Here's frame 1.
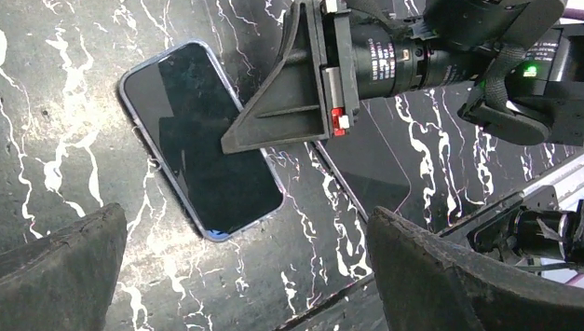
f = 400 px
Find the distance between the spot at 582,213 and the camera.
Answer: The distance from the camera to the spot at 582,213 is 0.494 meters.
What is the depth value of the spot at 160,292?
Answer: Judging by eye, the spot at 160,292 is 0.304 meters from the camera.
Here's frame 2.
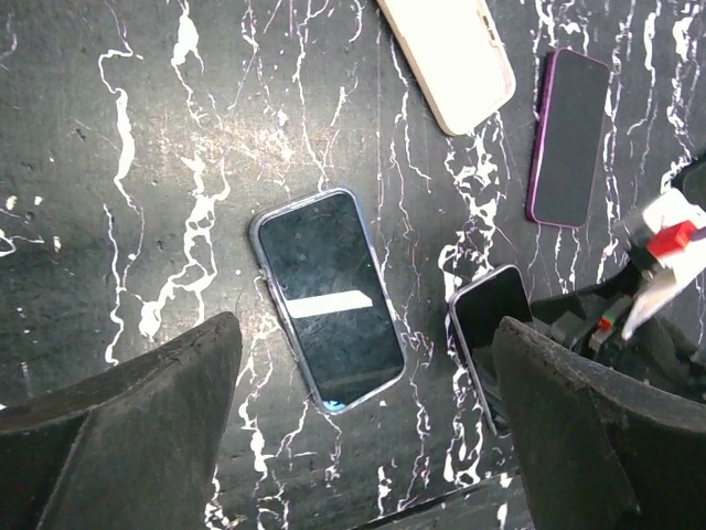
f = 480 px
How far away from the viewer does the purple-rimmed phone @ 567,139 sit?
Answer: Looking through the camera, the purple-rimmed phone @ 567,139 is about 0.404 meters away.
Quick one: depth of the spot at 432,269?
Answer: The distance between the camera and the spot at 432,269 comes out to 0.369 meters.
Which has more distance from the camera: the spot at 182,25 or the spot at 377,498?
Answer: Looking at the spot at 377,498 and the spot at 182,25, the one further back is the spot at 377,498.
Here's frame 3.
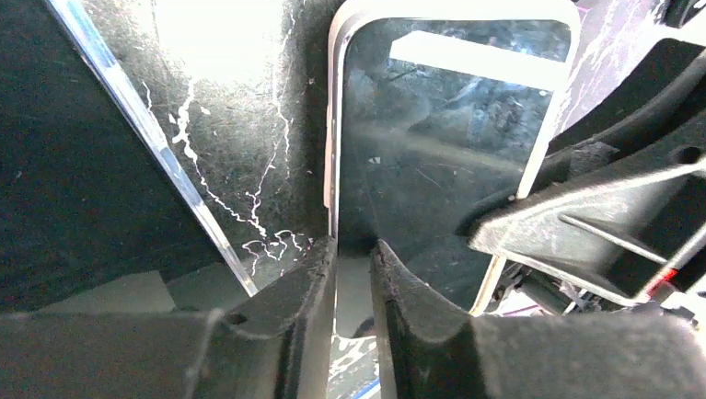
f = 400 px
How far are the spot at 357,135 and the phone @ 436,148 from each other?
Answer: The real-world distance between the spot at 357,135 and the phone @ 436,148 is approximately 0.028 meters.
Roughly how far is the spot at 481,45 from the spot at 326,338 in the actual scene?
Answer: The Euclidean distance from the spot at 481,45 to the spot at 326,338 measures 0.089 meters.
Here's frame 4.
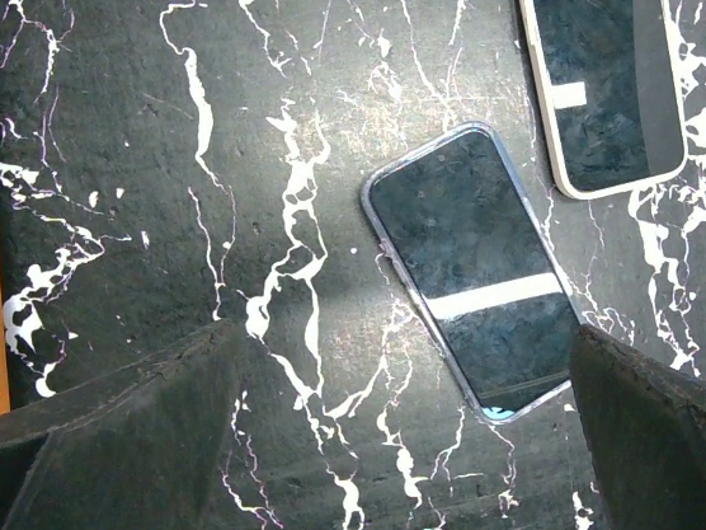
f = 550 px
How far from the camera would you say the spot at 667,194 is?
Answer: The spot at 667,194 is at a depth of 0.291 meters.
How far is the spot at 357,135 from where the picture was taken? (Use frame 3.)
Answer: Looking through the camera, the spot at 357,135 is about 0.118 meters away.
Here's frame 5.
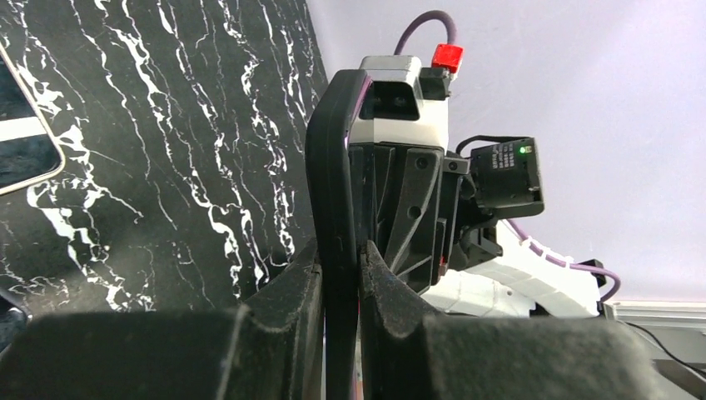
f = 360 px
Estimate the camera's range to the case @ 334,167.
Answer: In camera coordinates, the case @ 334,167 has a depth of 0.099 meters.
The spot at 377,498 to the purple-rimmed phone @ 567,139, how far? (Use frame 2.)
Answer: The real-world distance between the spot at 377,498 and the purple-rimmed phone @ 567,139 is approximately 0.338 meters.
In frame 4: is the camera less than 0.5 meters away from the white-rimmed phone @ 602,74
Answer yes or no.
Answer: yes
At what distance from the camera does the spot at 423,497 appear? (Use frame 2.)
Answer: In camera coordinates, the spot at 423,497 has a depth of 0.393 meters.
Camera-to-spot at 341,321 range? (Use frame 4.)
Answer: The spot at 341,321 is at a depth of 0.282 meters.
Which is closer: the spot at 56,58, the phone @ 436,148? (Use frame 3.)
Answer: Between the spot at 56,58 and the phone @ 436,148, the one more in the foreground is the spot at 56,58.
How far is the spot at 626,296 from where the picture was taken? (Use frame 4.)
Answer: In camera coordinates, the spot at 626,296 has a depth of 0.295 meters.
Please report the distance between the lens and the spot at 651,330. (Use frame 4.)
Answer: The depth of the spot at 651,330 is 0.299 meters.
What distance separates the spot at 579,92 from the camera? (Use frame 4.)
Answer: The estimated depth of the spot at 579,92 from the camera is 0.268 meters.
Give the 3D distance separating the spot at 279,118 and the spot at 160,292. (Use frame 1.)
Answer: Taking depth into account, the spot at 279,118 and the spot at 160,292 are 0.163 meters apart.
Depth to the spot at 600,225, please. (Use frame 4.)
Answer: The distance between the camera and the spot at 600,225 comes out to 0.289 meters.
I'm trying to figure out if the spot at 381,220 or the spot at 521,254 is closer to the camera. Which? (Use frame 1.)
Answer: Measured from the camera, the closer of the spot at 381,220 and the spot at 521,254 is the spot at 381,220.
